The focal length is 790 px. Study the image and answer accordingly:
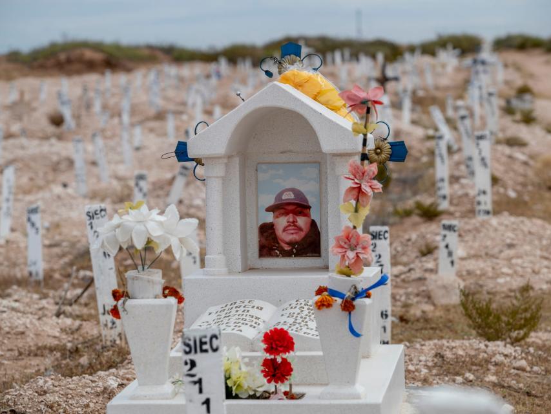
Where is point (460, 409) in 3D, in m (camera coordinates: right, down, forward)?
(0.60, 0.66, 2.57)

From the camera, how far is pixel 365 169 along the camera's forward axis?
4.72 metres

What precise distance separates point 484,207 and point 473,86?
40.9 ft

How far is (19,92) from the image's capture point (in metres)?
29.1

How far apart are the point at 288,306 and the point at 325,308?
40.7 inches

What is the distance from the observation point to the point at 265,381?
4817mm

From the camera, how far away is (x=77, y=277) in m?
11.6

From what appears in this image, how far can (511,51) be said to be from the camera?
49.9 meters

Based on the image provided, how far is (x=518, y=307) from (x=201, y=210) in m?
8.43

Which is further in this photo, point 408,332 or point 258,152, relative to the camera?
point 408,332

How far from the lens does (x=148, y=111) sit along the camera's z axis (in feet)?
85.2

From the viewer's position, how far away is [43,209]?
51.8ft

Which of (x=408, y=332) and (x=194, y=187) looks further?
(x=194, y=187)

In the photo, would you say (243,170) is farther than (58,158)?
No

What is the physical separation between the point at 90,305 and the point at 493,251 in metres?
5.93

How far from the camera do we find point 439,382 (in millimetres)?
6721

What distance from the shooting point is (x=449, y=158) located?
18.2 m

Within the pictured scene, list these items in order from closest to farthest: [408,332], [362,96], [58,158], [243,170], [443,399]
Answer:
1. [443,399]
2. [362,96]
3. [243,170]
4. [408,332]
5. [58,158]

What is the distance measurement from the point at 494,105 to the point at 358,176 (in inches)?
657

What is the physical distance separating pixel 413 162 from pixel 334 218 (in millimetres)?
13962

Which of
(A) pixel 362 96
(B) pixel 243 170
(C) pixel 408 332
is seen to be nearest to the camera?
(A) pixel 362 96

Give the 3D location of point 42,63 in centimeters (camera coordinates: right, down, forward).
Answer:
(-1161, -712, 3951)

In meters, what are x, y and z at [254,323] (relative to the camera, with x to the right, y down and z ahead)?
(-0.14, 0.79, 5.39)
